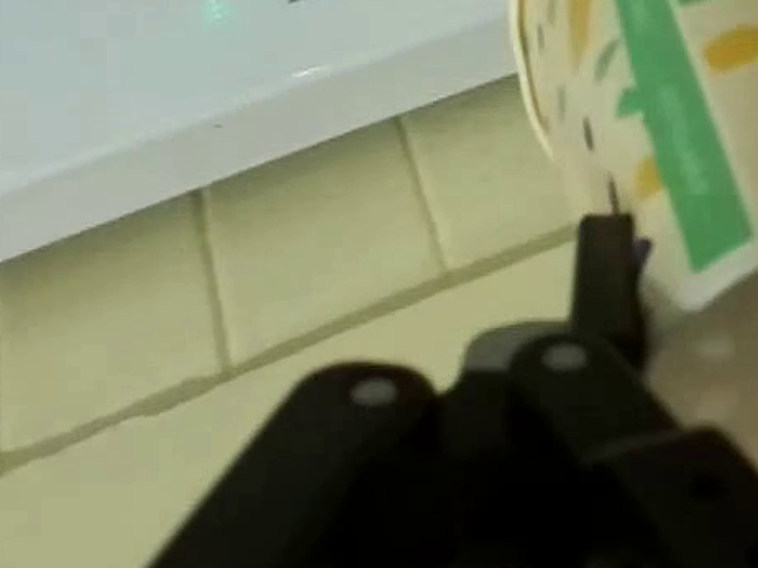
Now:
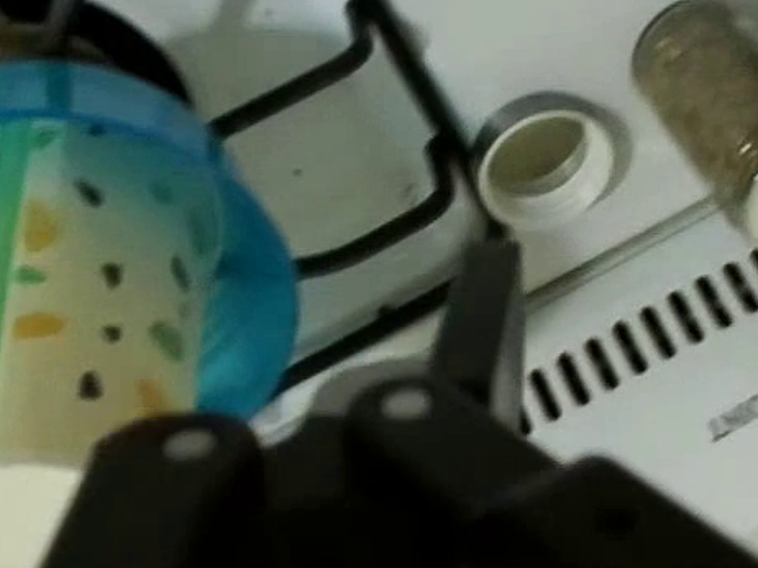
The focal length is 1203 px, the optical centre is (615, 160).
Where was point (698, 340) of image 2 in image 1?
out of view
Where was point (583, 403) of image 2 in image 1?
out of view
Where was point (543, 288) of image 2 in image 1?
out of view
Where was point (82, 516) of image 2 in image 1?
on the gripper
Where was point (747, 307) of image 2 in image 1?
out of view
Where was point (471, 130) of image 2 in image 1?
out of view
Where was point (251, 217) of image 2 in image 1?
out of view
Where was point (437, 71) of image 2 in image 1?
out of view
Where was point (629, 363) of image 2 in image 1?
out of view
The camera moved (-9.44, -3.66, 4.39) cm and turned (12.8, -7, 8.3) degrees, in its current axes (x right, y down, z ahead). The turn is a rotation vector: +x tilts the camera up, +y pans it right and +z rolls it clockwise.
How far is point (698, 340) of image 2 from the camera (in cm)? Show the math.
Same point in image 1: out of view, so can't triangulate
Depth ≈ 40.8 cm
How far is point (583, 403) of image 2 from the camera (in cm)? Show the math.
Same point in image 1: out of view, so can't triangulate
Depth ≈ 40.4 cm
